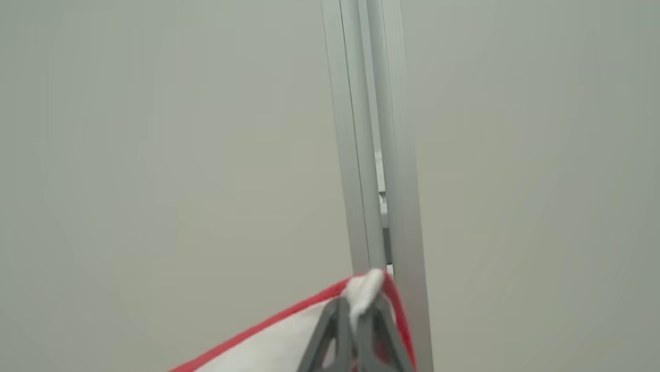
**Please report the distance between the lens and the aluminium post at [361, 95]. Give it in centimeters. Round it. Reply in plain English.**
It's about 46 centimetres away.

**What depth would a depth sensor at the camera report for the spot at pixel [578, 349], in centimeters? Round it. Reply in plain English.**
Around 40 centimetres.

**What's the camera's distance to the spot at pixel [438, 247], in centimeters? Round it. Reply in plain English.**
I'd say 44 centimetres.

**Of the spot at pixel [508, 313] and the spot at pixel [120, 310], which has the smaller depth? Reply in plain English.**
The spot at pixel [508, 313].

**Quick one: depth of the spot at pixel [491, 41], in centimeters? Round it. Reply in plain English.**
The spot at pixel [491, 41] sits about 43 centimetres away.

